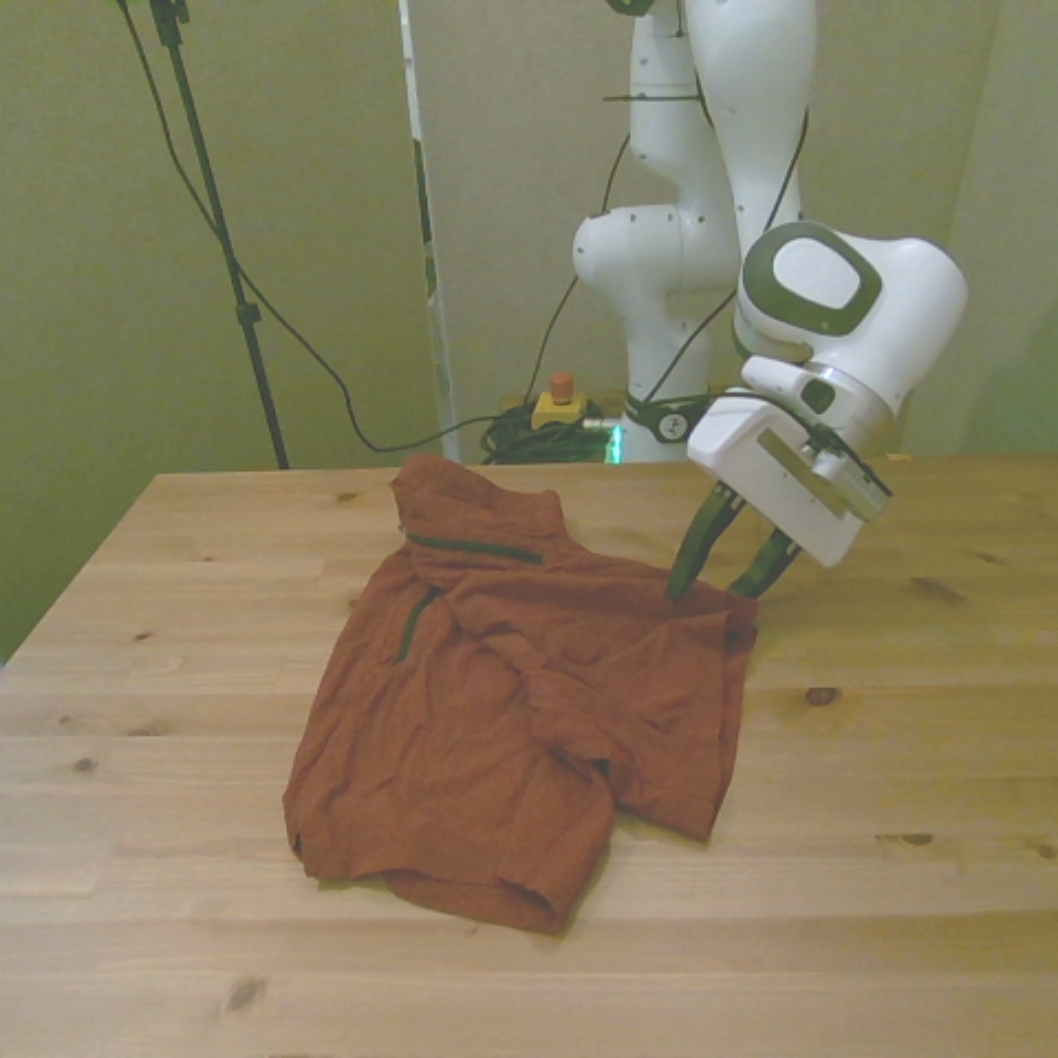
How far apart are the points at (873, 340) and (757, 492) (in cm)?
14.9
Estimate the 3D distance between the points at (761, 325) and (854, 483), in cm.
15.6
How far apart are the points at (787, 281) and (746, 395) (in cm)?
10.2
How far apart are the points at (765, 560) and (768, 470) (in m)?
0.095
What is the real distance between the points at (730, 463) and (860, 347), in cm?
14.3
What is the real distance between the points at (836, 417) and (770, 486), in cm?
7.2
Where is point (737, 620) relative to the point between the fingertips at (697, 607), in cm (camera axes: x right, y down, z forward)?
3.6, 1.2, 1.2
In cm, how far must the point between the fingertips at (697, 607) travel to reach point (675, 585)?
4.2
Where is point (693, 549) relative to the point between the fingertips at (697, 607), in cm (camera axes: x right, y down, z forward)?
-0.9, -4.9, -3.3
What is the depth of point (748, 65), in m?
0.724
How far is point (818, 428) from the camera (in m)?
0.689
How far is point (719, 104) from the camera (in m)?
0.763
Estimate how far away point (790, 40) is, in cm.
71.4
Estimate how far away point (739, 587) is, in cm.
75.0
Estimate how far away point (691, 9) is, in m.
0.744
